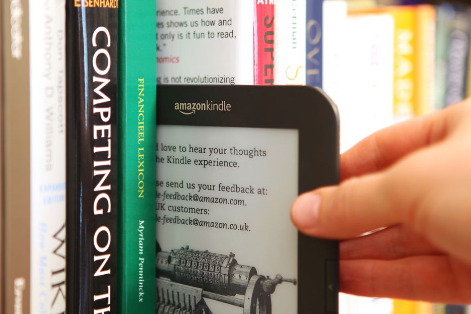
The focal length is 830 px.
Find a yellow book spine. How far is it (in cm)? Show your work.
Position in the image: (404, 62)
Opposite edges: (404, 6), (404, 118)
Size in the image = 118 - 6 = 112 px
True size ~ 8.3 cm
Depth = focal length * true size / size in the image = 830 * 8.3 / 112 = 61.5 cm
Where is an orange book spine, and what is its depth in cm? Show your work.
Position in the image: (424, 59)
Opposite edges: (422, 114), (425, 4)
Size in the image = sqrt((425 - 422)**2 + (114 - 4)**2) = 110 px
True size ~ 8.3 cm
Depth = focal length * true size / size in the image = 830 * 8.3 / 110 = 62.6 cm
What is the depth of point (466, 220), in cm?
38.8
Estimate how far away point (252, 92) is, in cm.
44.0
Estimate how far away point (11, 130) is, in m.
0.412
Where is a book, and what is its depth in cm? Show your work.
Position in the image: (367, 78)
Opposite edges: (355, 143), (375, 14)
Size in the image = sqrt((375 - 355)**2 + (143 - 14)**2) = 131 px
True size ~ 8.9 cm
Depth = focal length * true size / size in the image = 830 * 8.9 / 131 = 56.4 cm
